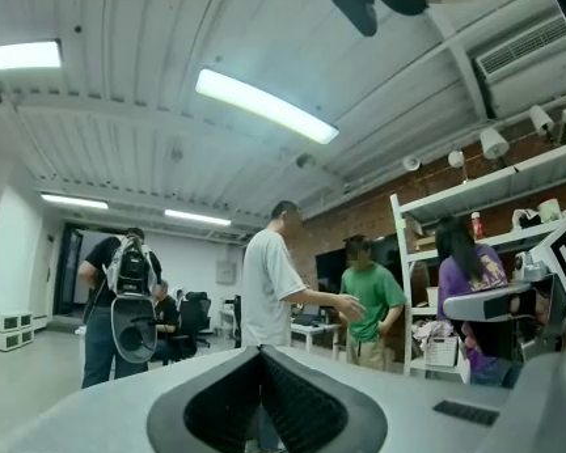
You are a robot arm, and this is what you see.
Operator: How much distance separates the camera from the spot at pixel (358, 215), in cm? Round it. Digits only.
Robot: 283
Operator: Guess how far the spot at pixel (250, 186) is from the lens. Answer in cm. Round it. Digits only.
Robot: 328
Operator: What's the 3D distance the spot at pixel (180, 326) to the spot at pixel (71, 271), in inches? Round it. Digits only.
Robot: 167
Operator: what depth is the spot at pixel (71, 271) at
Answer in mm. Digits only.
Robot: 3229
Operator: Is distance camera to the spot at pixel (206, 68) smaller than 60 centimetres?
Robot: No
